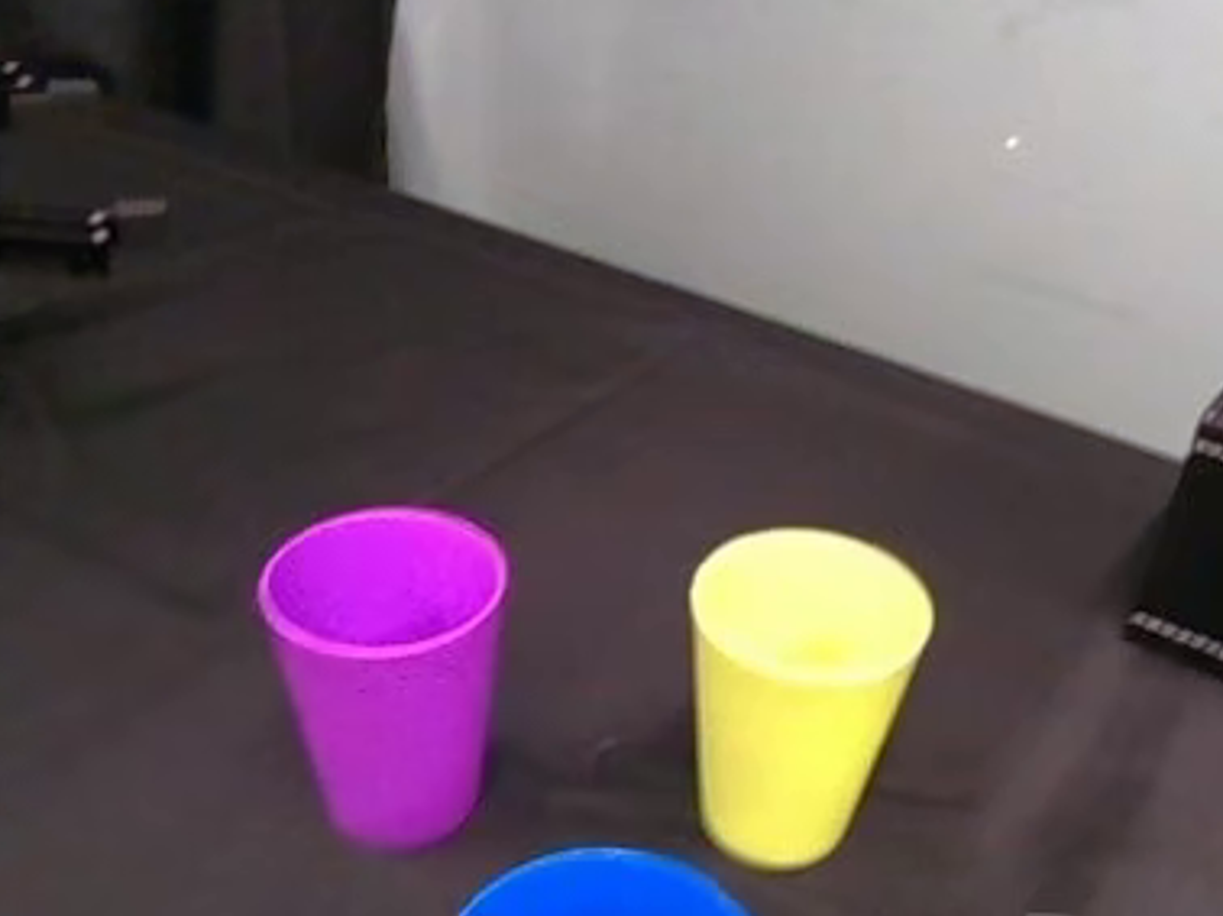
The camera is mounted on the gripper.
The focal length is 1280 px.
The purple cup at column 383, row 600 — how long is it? 9.5 centimeters
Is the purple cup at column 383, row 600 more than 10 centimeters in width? no
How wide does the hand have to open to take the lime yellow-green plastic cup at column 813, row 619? 5.4 centimeters
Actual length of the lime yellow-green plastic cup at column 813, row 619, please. 9.5 centimeters
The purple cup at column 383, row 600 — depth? 37.2 centimeters
